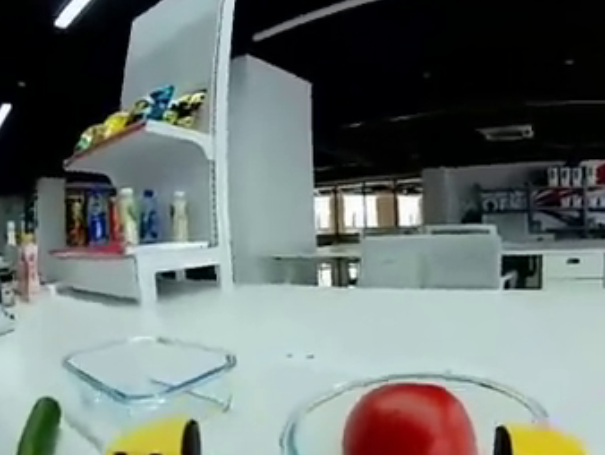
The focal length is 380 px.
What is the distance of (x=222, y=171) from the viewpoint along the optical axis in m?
1.31

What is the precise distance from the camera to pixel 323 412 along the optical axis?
0.807 ft

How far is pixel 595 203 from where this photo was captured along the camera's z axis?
5.04m

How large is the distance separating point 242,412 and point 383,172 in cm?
576.5

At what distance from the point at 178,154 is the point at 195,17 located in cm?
61.3

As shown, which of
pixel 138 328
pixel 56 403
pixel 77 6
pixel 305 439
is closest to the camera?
pixel 305 439

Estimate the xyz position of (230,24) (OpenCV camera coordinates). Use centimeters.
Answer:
(-30.7, -79.8, 132.1)

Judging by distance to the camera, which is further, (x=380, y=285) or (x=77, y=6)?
(x=77, y=6)

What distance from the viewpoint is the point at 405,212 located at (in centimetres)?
588.0

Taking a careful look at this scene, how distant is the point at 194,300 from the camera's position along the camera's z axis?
106.7 cm

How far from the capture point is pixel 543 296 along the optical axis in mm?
755

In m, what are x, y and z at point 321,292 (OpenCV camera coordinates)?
(0.054, 0.190, 1.089)

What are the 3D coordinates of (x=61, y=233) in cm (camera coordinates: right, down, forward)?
(-444.2, 5.7, 591.4)

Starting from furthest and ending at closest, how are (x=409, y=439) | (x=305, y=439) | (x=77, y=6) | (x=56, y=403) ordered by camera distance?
(x=77, y=6)
(x=56, y=403)
(x=305, y=439)
(x=409, y=439)

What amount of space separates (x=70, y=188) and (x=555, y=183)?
8630 millimetres

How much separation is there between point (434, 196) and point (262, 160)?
351.6 centimetres

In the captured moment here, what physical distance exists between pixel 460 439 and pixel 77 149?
5.388 ft

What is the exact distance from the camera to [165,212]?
137.4cm

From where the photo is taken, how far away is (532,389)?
1.065 feet

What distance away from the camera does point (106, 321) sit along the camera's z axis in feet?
2.65

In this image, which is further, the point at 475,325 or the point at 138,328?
the point at 138,328

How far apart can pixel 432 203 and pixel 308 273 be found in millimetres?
3167

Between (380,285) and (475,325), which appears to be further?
(380,285)
